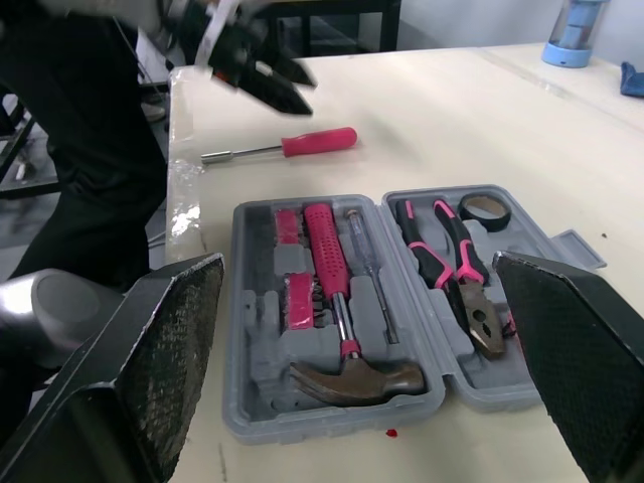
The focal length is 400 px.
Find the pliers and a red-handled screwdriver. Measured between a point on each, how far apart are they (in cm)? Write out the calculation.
Pliers: at (475, 312), depth ≈ 25.5 cm
Red-handled screwdriver: at (336, 140), depth ≈ 44.8 cm
Offset across the image ≈ 17.9 cm
Depth offset = 44.8 - 25.5 = 19.3 cm
Distance = √(offset across the image² + depth offset²) = √(17.9² + 19.3²) = 26.3 cm
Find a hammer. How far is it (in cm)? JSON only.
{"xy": [360, 384], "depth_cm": 21.8}
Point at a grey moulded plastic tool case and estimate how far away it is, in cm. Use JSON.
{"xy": [265, 408], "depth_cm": 22.0}
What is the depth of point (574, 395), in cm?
7.0
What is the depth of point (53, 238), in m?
0.812
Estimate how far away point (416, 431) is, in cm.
21.6
